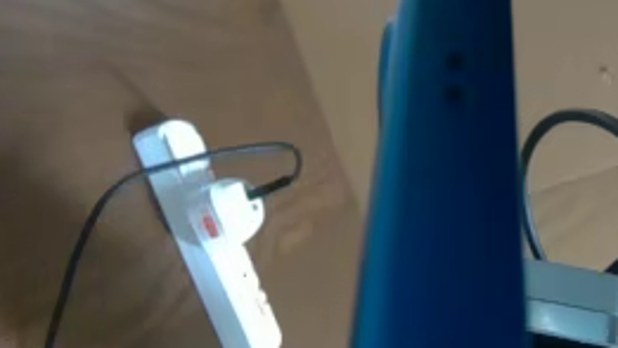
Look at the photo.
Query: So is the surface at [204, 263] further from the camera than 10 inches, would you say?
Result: yep
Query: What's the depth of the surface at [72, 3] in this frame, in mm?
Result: Maybe 651 millimetres.
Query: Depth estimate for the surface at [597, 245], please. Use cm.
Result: Maybe 93.7 centimetres.
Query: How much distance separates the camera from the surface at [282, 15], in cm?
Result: Somewhere near 106.1 centimetres.
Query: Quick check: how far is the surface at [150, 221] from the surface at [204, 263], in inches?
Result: Best guess: 2.1 inches.
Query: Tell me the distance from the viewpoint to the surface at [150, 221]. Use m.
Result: It's roughly 0.633 metres from the lens.
